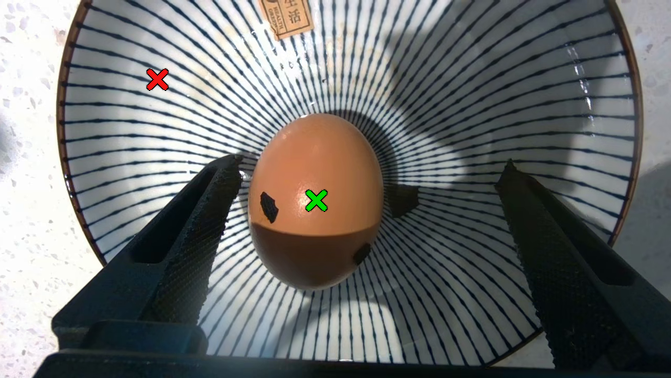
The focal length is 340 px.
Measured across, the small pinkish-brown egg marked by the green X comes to 38 millimetres.
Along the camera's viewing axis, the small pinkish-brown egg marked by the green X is 87 millimetres out.
